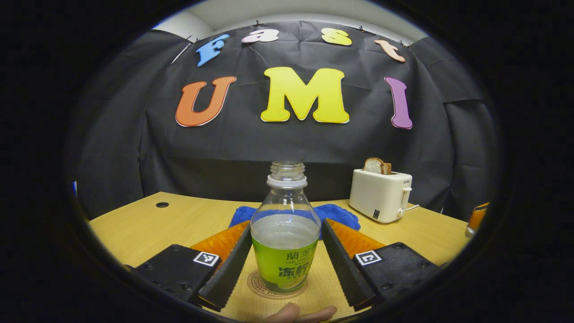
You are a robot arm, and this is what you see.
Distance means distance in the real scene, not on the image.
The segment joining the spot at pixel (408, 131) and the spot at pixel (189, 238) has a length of 88 centimeters.
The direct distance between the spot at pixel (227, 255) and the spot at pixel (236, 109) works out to 51 centimeters.
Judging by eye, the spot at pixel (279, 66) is 45 centimeters from the camera.
